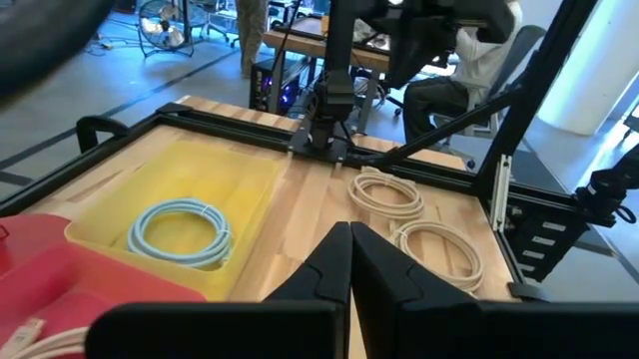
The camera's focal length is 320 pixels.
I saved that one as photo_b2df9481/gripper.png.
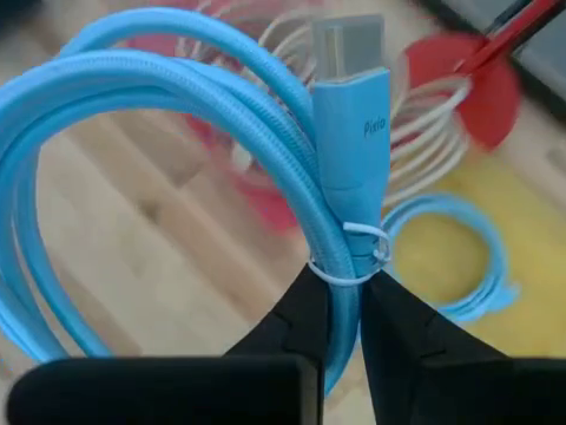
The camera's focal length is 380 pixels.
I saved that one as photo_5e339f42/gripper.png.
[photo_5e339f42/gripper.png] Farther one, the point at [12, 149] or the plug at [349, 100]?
That's the point at [12, 149].
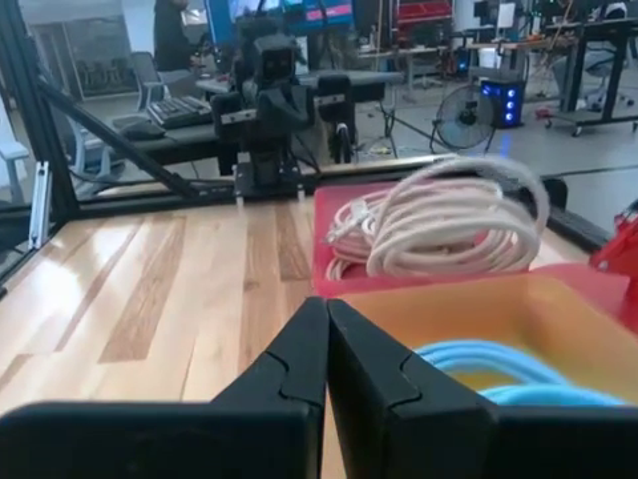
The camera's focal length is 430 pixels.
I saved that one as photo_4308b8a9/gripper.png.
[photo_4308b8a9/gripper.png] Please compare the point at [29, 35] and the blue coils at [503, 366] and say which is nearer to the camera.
It looks like the blue coils at [503, 366] is nearer.
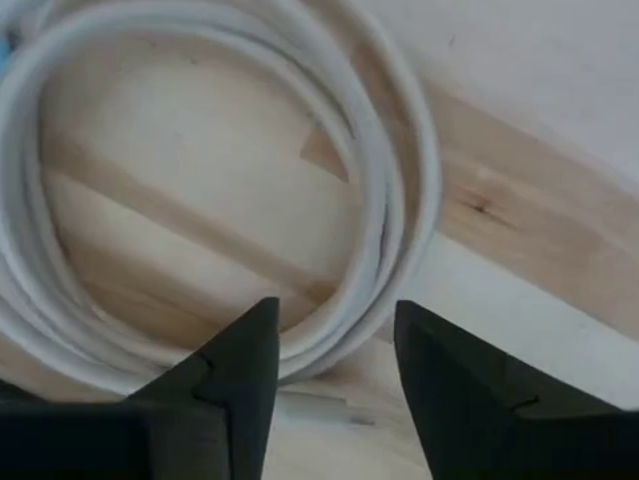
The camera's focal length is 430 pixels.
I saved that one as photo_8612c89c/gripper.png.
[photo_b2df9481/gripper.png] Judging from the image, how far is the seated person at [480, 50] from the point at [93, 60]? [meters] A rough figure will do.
The distance is about 3.8m.
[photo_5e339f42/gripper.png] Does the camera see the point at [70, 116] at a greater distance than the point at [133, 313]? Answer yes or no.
No.
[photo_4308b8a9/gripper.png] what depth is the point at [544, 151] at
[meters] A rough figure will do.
Looks like 4.2m.
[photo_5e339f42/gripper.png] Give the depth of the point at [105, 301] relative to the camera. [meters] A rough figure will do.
0.4m, roughly.
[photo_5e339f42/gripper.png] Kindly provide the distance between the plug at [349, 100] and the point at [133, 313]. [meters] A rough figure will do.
About 0.4m.
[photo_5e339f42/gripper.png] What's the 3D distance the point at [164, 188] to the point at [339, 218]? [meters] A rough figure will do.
About 0.3m apart.
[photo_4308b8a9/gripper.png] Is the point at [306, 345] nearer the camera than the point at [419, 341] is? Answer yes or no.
Yes.
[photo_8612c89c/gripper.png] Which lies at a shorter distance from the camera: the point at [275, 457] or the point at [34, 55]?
The point at [34, 55] is in front.
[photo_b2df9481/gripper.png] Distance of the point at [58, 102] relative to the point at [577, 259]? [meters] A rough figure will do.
approx 3.9m
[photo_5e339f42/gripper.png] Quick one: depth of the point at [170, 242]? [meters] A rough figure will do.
The depth is 0.4m.
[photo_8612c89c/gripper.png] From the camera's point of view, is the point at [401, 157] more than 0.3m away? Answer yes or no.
No.
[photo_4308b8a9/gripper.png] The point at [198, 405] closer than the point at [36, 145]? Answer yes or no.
Yes.
